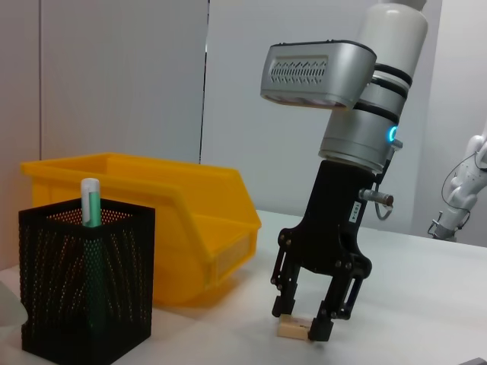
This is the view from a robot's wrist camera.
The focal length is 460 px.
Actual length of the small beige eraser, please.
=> Somewhere around 2.7 cm.
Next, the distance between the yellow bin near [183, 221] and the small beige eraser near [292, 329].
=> Looks like 13.4 cm.
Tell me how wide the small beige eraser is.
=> My estimate is 1.9 cm.
